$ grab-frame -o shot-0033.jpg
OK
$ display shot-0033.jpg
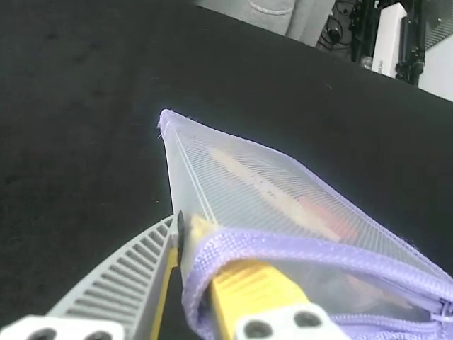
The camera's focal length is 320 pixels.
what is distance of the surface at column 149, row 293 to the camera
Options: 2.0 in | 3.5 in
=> 3.5 in
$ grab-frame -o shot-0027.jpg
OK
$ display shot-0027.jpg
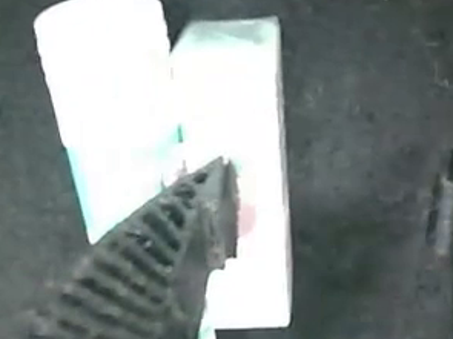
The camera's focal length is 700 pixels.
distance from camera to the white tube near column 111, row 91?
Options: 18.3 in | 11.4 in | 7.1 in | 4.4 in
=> 4.4 in
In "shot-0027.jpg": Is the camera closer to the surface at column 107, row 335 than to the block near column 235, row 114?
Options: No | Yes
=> Yes
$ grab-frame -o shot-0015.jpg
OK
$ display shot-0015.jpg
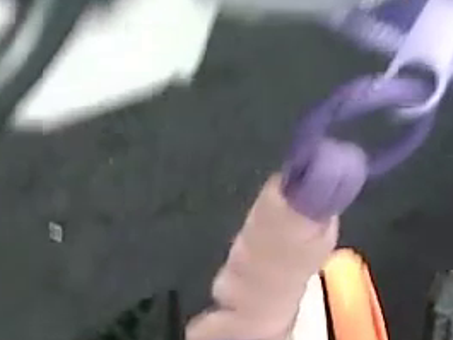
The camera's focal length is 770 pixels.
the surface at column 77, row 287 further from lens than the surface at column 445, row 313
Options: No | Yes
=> Yes
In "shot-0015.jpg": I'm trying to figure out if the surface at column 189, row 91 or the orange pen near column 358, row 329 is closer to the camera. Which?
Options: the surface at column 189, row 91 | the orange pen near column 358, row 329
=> the orange pen near column 358, row 329
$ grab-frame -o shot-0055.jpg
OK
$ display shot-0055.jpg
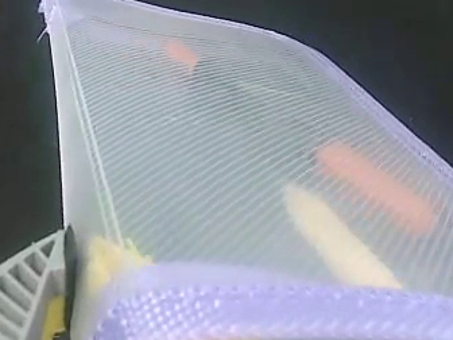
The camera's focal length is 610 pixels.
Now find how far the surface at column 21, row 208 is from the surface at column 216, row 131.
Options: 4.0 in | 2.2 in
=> 4.0 in
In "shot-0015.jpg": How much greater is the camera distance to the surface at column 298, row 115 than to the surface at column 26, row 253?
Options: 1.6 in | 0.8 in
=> 1.6 in
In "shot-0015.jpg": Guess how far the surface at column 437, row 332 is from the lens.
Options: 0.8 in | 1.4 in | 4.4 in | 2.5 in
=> 4.4 in
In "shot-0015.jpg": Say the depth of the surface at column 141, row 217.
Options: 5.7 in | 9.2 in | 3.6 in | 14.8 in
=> 9.2 in
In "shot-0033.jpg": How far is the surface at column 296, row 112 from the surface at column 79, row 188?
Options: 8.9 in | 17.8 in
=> 8.9 in
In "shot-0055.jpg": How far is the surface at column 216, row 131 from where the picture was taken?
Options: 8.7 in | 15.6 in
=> 8.7 in
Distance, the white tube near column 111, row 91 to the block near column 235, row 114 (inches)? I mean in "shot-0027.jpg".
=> 0.8 in.
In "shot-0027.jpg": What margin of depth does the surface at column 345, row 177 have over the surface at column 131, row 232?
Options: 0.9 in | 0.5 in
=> 0.9 in
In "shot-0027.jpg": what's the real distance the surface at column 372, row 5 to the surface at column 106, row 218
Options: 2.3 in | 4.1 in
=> 2.3 in
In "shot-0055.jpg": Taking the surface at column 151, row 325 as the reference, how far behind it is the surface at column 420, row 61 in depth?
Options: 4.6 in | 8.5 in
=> 8.5 in
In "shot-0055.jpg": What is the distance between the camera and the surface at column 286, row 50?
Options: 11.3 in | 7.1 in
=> 11.3 in
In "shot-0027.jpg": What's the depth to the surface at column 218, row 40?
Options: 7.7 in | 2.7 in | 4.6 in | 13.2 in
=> 4.6 in
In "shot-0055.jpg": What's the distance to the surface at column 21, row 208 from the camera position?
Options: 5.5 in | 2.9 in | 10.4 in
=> 10.4 in
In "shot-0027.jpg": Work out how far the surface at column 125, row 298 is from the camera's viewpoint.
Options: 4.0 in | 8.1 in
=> 4.0 in
